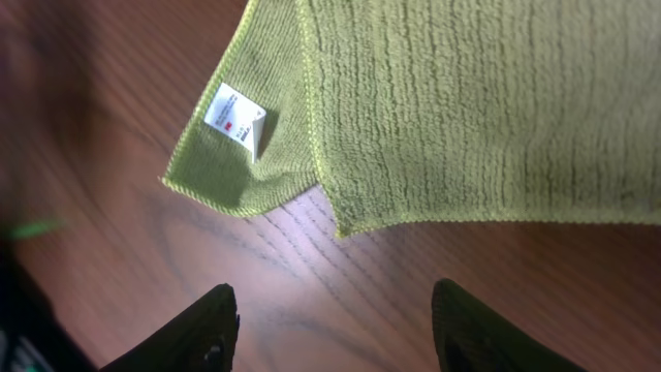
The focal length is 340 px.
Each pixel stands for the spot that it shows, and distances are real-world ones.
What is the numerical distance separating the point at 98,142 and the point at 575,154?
0.857 feet

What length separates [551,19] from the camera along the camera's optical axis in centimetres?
11.9

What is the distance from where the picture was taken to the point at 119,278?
236mm

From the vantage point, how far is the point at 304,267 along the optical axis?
0.176m

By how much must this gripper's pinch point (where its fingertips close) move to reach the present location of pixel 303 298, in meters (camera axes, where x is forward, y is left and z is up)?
(0.085, 0.013, -0.026)

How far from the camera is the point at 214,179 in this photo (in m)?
0.165

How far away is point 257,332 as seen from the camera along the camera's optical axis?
0.644 ft

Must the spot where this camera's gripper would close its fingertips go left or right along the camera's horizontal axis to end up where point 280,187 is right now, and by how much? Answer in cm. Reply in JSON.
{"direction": "left", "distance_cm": 2.3}

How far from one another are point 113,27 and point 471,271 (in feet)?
0.773

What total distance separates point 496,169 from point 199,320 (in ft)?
0.391

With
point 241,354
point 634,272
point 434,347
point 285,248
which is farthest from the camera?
point 241,354

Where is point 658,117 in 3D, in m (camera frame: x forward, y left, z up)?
(0.113, -0.112, 0.023)

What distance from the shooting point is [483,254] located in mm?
141

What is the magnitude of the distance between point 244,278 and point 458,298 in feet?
0.469

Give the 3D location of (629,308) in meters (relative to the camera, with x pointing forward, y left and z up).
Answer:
(0.125, -0.114, -0.047)

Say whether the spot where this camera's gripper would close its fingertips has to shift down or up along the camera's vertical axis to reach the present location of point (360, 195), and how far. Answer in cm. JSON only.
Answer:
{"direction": "up", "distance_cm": 3.0}

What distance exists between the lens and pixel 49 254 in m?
0.264

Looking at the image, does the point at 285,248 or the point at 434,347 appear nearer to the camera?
the point at 434,347

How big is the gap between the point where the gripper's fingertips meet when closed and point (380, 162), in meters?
0.071

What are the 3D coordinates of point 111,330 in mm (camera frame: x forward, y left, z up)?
(251, 164, -110)

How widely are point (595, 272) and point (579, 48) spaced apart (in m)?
0.084

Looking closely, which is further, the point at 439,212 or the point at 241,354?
the point at 241,354

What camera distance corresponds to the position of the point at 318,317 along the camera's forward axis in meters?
0.178

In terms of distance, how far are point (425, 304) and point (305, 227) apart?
68 millimetres

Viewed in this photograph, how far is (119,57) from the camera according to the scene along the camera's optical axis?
199mm

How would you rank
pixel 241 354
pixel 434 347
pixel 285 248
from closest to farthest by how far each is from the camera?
pixel 434 347 < pixel 285 248 < pixel 241 354

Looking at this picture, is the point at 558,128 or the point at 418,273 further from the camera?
the point at 418,273
